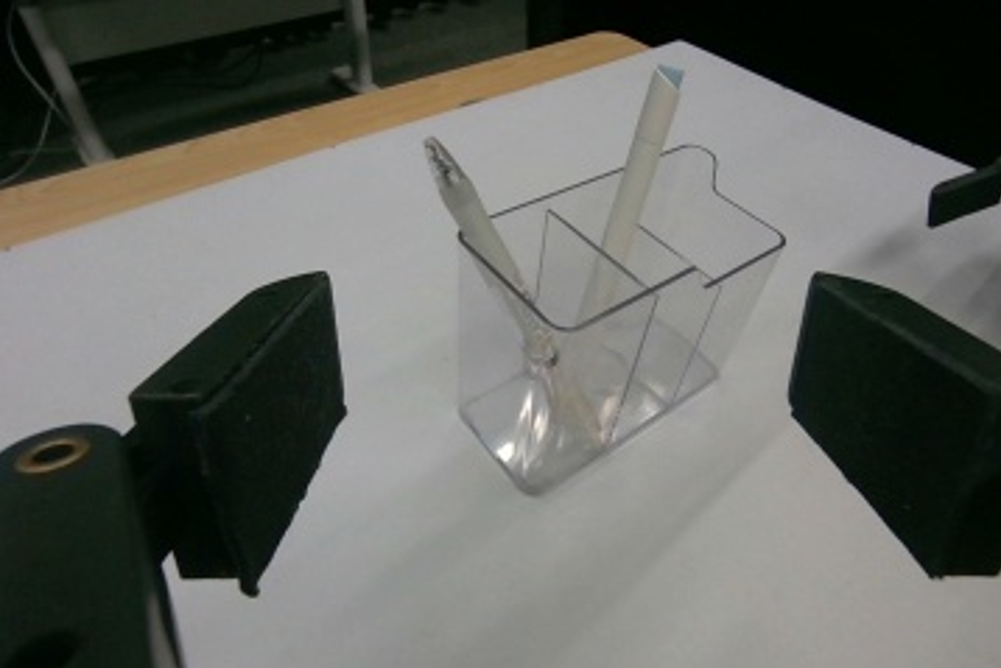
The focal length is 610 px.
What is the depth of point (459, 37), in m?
2.333
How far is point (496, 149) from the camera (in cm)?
45.5
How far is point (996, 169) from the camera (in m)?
0.336
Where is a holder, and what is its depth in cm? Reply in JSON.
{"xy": [571, 381], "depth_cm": 20.9}
